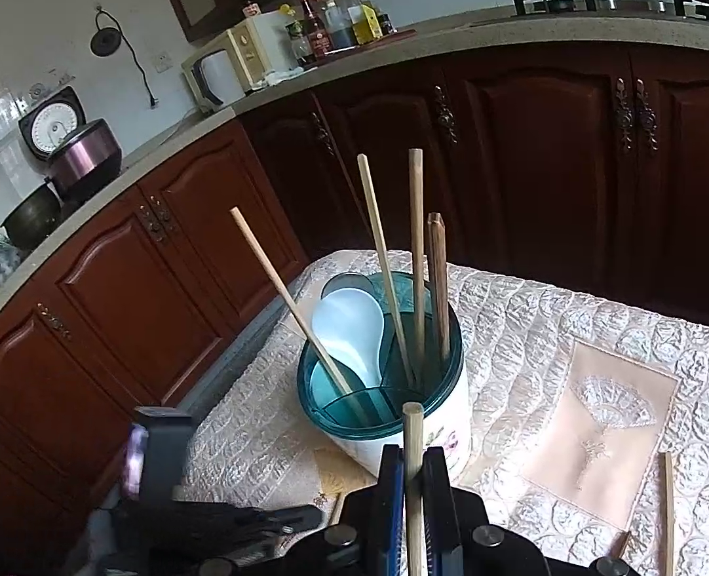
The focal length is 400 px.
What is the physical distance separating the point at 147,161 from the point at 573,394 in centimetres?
125.2

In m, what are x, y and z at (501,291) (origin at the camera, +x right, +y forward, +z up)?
(0.141, 0.372, -0.002)

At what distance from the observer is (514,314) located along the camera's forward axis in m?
0.36

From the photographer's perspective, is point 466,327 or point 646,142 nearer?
point 466,327

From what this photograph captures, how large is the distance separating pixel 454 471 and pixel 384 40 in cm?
126.9

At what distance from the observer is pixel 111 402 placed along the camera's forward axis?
3.594ft

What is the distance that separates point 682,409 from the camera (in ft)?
0.75

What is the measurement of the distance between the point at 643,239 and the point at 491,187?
1.249 ft

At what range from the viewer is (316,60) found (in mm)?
1268

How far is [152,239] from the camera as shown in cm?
115.5

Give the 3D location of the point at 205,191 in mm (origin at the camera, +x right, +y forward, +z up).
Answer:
(-501, 1265, 332)

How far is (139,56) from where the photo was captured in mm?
1411

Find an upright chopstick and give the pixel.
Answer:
(415, 510)

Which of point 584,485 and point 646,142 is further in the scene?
point 646,142

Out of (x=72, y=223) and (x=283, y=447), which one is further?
(x=72, y=223)

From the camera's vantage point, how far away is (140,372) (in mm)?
1169

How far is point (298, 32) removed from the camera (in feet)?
4.07

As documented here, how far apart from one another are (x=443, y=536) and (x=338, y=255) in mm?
490
